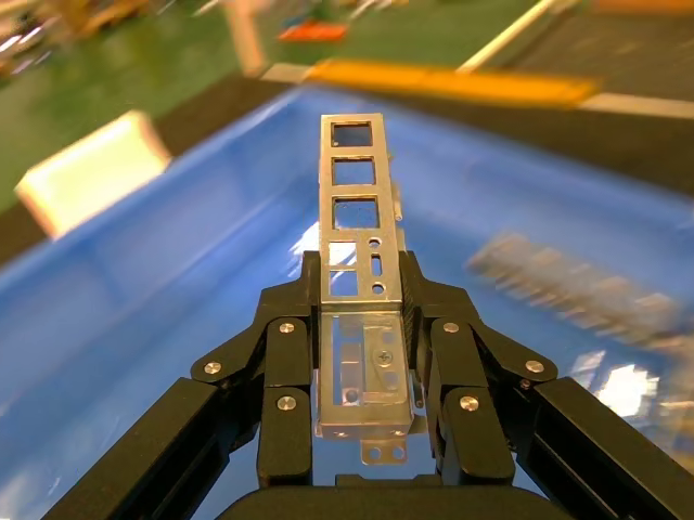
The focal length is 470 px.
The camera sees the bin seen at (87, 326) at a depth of 29.1 centimetres.
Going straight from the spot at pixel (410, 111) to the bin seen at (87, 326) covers 40.2 centimetres.
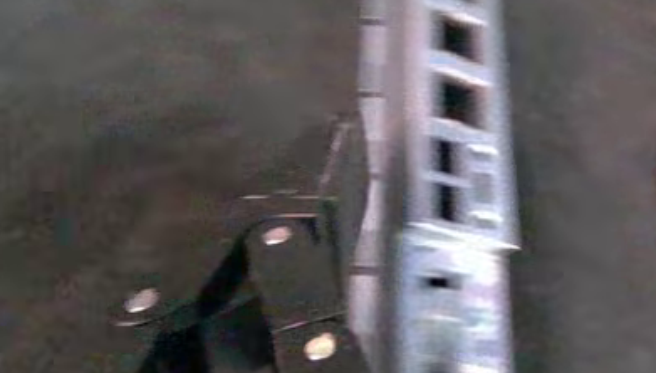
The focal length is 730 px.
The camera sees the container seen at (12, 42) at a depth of 16.4 centimetres.
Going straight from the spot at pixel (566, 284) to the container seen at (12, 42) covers 15.3 centimetres.
